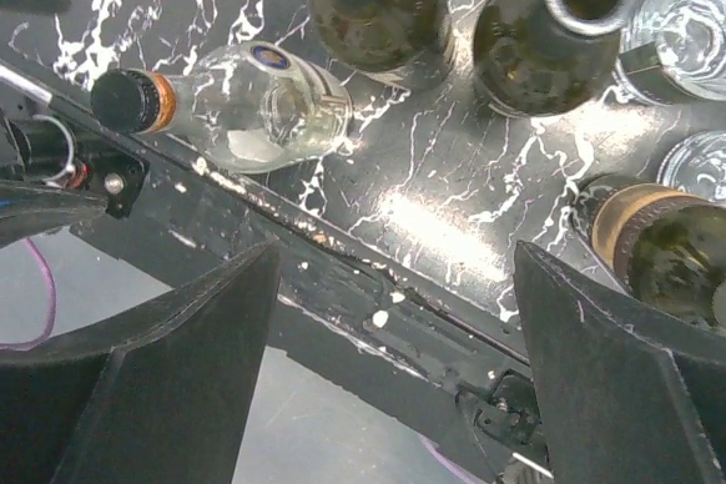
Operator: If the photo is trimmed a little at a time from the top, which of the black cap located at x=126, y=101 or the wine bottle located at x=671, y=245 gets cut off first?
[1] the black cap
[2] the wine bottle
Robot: 1
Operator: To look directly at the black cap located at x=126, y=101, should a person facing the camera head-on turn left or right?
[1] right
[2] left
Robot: 1
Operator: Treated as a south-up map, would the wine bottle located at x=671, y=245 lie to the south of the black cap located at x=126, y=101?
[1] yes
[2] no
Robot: 2
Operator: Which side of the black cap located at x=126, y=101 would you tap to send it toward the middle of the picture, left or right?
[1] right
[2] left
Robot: 2
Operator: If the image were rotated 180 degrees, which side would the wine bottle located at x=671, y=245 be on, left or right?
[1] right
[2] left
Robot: 2
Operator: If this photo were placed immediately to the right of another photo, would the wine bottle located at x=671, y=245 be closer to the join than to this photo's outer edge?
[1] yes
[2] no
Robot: 2
